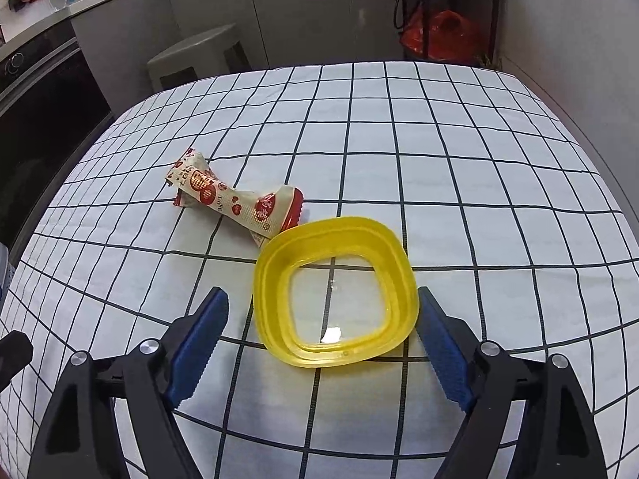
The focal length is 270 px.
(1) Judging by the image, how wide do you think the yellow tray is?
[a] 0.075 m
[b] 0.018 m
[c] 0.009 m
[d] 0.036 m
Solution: a
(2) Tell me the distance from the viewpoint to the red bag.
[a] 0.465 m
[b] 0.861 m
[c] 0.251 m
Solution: a
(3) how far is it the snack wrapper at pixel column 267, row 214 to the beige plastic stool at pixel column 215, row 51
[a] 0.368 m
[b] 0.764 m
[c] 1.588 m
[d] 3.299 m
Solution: b
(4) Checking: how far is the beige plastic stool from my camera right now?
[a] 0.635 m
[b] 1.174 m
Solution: a
